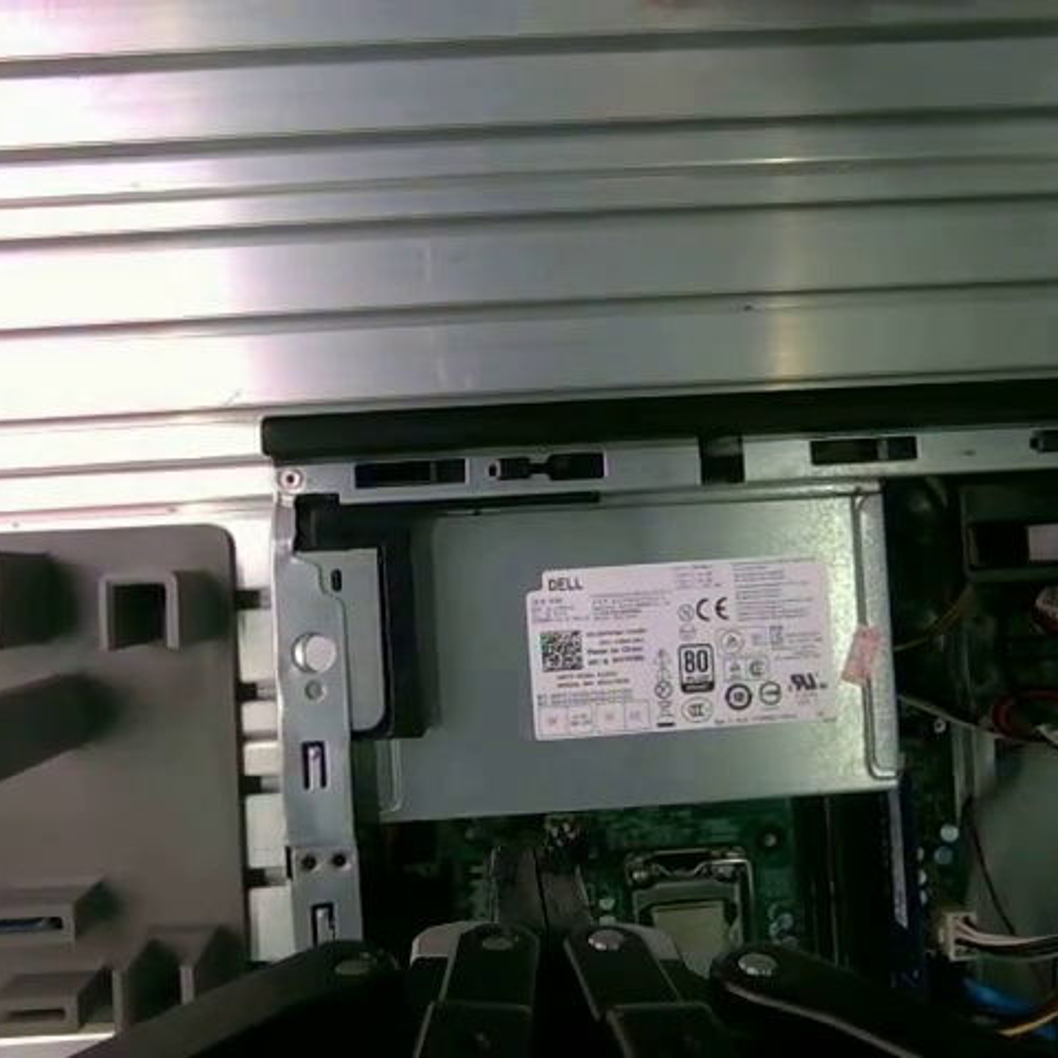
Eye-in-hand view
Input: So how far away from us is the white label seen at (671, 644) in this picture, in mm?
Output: 221 millimeters.
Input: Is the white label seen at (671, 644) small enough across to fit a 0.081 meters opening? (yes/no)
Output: Yes.
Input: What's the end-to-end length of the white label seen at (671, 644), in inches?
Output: 3.0 inches.
